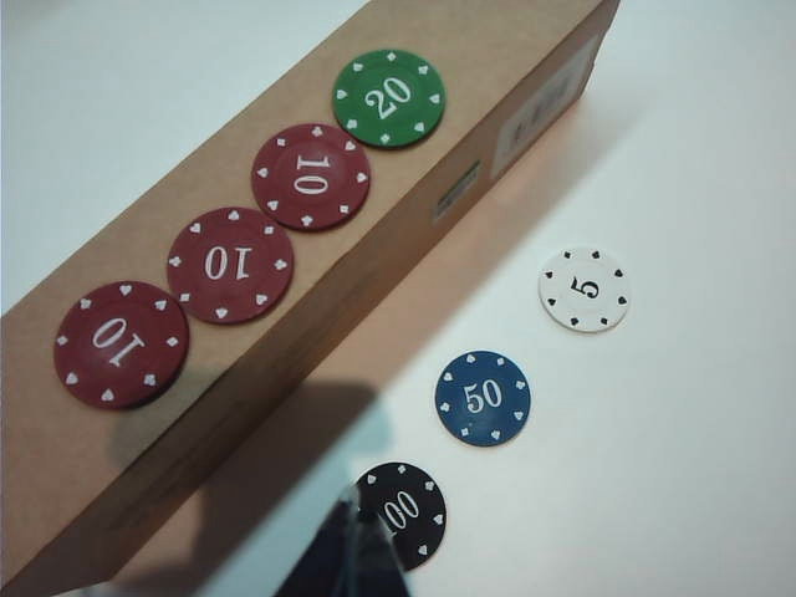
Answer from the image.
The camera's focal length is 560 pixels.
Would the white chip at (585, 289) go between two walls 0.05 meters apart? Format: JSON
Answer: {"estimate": true}
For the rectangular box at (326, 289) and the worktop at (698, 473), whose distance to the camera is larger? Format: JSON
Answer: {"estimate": "worktop"}
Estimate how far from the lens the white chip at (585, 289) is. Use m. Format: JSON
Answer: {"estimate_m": 0.243}
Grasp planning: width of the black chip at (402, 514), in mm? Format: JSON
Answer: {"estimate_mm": 23}
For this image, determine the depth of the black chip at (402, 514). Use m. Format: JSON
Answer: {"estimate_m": 0.216}
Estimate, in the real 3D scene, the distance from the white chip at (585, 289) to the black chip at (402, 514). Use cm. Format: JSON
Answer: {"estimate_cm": 12.0}
